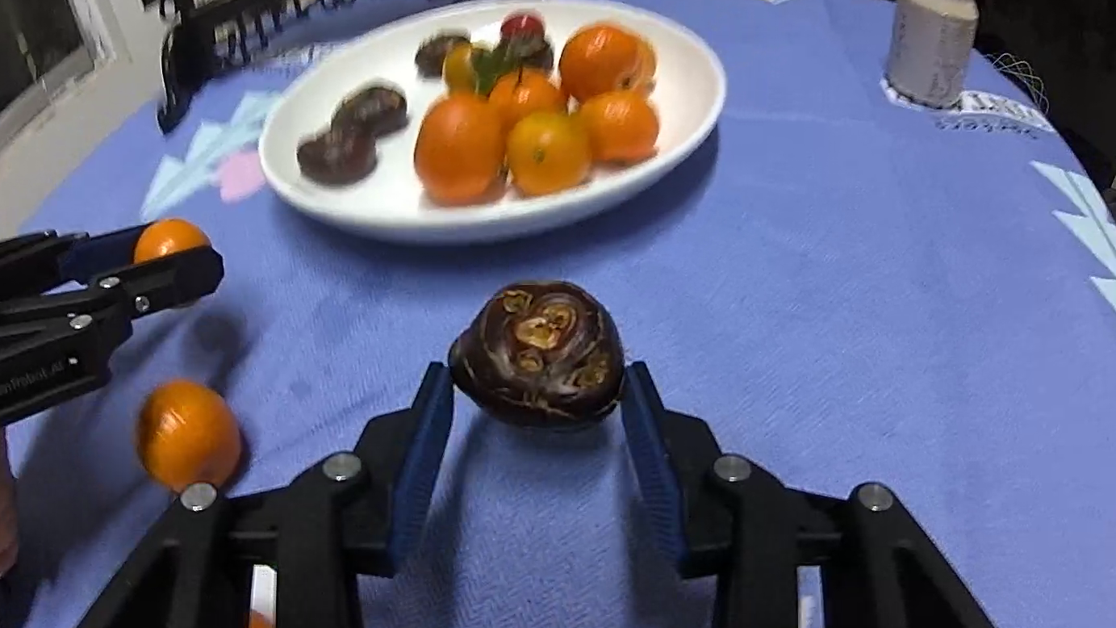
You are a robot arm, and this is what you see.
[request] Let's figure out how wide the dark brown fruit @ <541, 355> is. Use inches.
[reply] 1.7
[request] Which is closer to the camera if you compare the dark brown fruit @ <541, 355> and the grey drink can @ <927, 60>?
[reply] dark brown fruit
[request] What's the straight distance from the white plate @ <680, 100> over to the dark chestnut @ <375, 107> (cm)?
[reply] 16.7
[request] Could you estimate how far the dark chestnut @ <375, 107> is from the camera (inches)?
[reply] 10.1
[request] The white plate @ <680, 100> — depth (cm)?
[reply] 25.2
